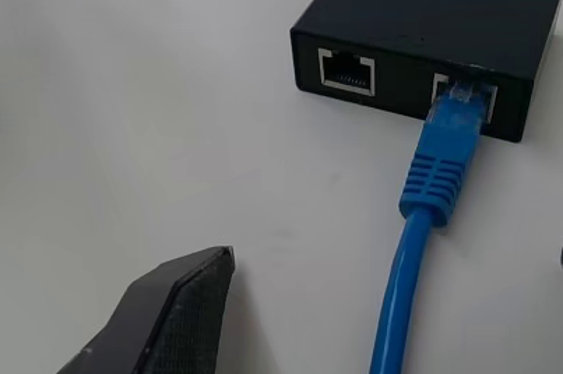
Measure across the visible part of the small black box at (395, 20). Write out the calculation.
Actual size: about 5.8 cm
Edges: (313, 0), (542, 56)
Apparent size = sqrt((542 - 313)^2 + (56 - 0)^2) = 236 px
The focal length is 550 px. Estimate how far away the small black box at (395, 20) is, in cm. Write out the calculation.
Depth = focal length * actual size / apparent size = 550 * 5.8 / 236 = 13.5 cm
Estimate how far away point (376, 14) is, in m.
0.135
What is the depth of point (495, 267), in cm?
10.9
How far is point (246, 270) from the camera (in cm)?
11.1
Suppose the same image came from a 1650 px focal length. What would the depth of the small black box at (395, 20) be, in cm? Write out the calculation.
Depth = focal length * actual size / apparent size = 1650 * 5.8 / 236 = 40.6 cm
